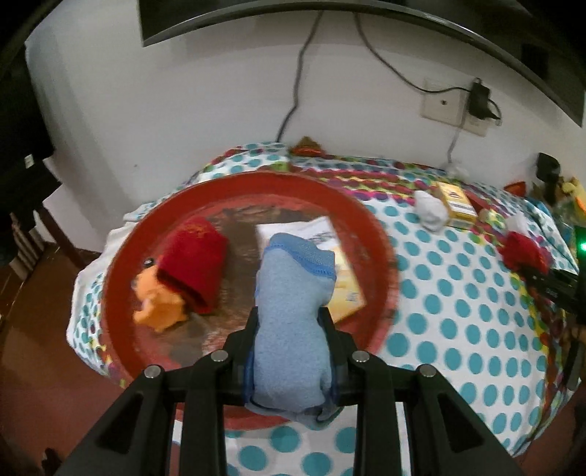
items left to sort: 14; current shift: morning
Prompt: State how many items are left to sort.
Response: 14 items

Prompt: Compared with the spot at x=211, y=423, is the orange sock at x=159, y=301 farther from the camera? Answer in JSON.
Response: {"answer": true}

Prompt: What depth does the camera see the rolled light-blue sock at x=293, y=311 at, in mm? A rough figure will do. Answer in JSON.
Response: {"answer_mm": 94}

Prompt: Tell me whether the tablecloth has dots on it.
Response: Yes, the tablecloth has dots on it.

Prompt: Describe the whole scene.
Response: A black gripper holds a light-blue rolled cloth item over a round reddish-brown tray on a table with a dotted tablecloth. The tray also holds a red bundle, an orange item and a yellow-and-white box. Small objects are scattered at the back and right of the table, in front of a white wall.

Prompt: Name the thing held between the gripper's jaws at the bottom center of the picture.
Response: It is a light-blue rolled cloth item that looks like a sock.

Prompt: The red sock roll at x=195, y=264 — depth, in mm? A rough figure will do. Answer in JSON.
Response: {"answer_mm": 200}

